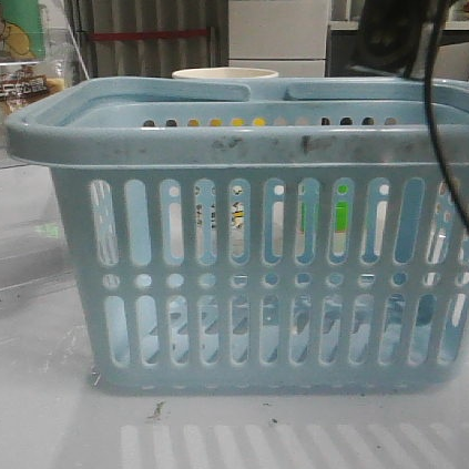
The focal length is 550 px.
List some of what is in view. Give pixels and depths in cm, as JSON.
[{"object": "yellow paper popcorn cup", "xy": [199, 74], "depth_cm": 66.7}, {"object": "green yellow cartoon snack bag", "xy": [9, 30], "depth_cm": 58.5}]
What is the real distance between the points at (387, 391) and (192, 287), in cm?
15.4
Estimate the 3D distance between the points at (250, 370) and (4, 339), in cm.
20.8
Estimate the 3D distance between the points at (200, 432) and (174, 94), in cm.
28.8
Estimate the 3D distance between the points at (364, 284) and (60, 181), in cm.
18.5
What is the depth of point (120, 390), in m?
0.374
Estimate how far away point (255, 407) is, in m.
0.360
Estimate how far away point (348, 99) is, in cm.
47.2
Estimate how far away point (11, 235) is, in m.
0.637
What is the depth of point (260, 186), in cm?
29.8
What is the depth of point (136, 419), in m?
0.349
